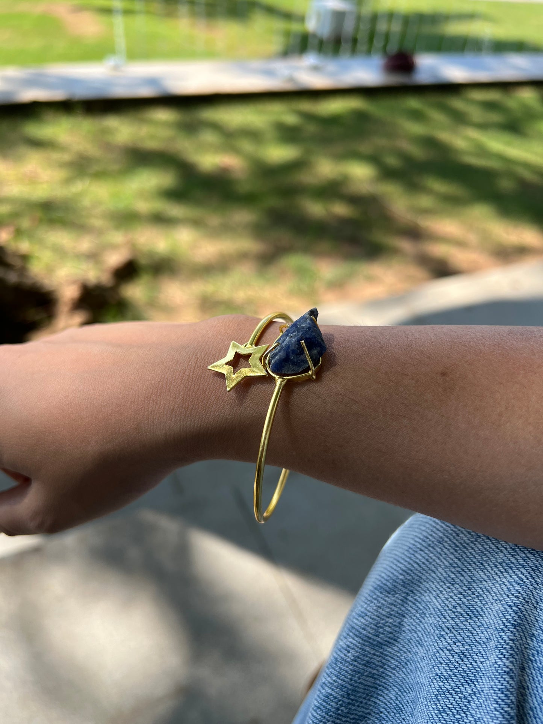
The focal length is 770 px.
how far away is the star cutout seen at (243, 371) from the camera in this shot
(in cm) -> Approximately 25.1 cm.
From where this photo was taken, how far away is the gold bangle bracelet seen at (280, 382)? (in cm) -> Its depth is about 24.1 cm.
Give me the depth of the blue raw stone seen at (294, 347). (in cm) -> The blue raw stone seen at (294, 347) sits about 23.9 cm away.
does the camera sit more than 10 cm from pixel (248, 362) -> yes
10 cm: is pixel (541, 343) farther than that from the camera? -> yes
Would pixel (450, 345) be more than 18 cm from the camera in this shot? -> yes
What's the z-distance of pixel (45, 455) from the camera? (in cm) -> It's about 25.6 cm away.
